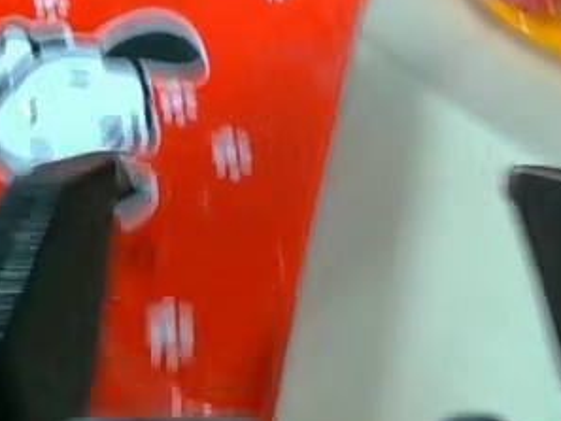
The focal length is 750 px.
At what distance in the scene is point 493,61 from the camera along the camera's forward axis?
0.338 metres

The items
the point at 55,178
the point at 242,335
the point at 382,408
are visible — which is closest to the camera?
the point at 55,178

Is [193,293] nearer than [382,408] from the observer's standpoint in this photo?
Yes

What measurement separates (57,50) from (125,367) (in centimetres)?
9.4

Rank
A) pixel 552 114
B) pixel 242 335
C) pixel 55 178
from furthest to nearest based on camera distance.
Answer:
pixel 552 114 > pixel 242 335 > pixel 55 178

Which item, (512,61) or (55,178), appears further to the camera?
(512,61)

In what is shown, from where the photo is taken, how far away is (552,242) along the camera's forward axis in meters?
0.098

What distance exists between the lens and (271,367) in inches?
6.50

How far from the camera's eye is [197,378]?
0.525ft

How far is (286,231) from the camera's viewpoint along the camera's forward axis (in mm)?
185

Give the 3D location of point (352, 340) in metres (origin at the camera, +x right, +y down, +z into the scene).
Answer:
(0.022, 0.040, 0.239)

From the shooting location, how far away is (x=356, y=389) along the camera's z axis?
23.0 centimetres

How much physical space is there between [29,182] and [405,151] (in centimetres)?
22.7

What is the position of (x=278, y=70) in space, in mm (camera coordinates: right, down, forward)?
(-1, -40, 212)

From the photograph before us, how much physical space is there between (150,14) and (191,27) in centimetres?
1.3

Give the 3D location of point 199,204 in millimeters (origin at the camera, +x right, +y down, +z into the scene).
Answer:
(-20, -2, 183)

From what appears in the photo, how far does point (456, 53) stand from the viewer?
13.32 inches

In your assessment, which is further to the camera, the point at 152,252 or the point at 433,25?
the point at 433,25

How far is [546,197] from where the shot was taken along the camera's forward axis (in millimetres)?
99

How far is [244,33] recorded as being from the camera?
0.217 meters

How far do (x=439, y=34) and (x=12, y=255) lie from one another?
0.306 meters

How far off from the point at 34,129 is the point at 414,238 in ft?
0.456

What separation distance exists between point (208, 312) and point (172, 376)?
0.017 metres
